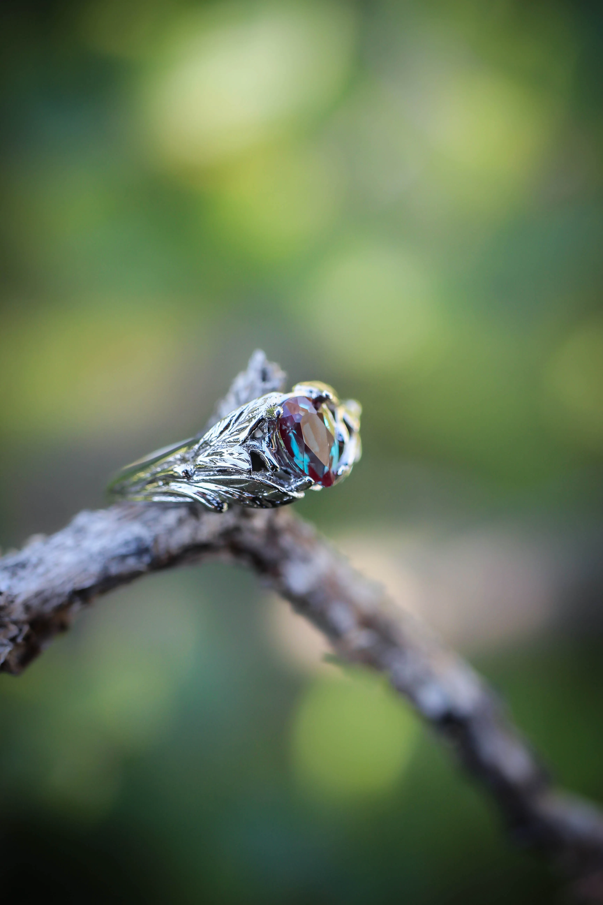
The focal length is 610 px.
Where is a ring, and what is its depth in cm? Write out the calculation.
Position in the image: (254, 453)
Opposite edges: (109, 491), (359, 424)
Apparent size = √((359 - 109)² + (491 - 424)²) = 259 px
Physical size ≈ 2.0 cm
Depth = focal length × physical size / apparent size = 610 × 2.0 / 259 = 4.7 cm
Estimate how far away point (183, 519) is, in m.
0.057
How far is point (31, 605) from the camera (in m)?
0.052
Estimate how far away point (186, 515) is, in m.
0.057
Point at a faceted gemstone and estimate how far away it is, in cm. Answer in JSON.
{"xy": [310, 438], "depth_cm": 4.7}
